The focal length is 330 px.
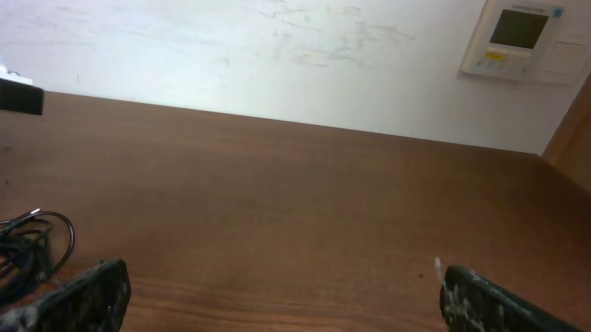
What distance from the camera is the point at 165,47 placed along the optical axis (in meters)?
0.553

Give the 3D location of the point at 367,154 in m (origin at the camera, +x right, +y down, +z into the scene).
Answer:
(0.121, -0.020, 0.552)

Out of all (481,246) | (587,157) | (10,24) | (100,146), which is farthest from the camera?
(587,157)

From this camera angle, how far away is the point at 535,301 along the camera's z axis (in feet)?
1.078

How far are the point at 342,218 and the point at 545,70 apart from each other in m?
0.478

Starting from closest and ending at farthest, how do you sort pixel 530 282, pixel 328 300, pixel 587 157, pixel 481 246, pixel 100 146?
pixel 328 300 → pixel 530 282 → pixel 481 246 → pixel 100 146 → pixel 587 157

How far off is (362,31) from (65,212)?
0.497m

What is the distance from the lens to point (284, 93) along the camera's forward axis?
1.964 feet

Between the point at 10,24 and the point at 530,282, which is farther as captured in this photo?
the point at 10,24

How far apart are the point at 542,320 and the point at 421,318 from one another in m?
0.260

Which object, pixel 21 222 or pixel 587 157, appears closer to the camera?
pixel 21 222

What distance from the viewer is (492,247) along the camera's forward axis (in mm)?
393

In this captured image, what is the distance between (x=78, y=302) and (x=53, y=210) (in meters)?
0.333

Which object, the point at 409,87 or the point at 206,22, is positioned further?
the point at 409,87

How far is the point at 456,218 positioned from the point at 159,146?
427mm

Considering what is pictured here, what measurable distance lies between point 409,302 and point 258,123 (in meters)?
0.397

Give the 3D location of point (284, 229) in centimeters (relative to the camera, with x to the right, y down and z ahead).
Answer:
(-1.2, 7.0, 36.4)

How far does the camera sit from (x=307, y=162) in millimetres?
498

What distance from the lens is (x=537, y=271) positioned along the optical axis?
0.368 metres

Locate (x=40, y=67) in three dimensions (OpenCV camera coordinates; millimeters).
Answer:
(-456, -176, 561)

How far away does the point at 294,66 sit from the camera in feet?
1.887

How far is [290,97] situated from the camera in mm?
603

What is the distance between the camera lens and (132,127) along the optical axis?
1.685ft
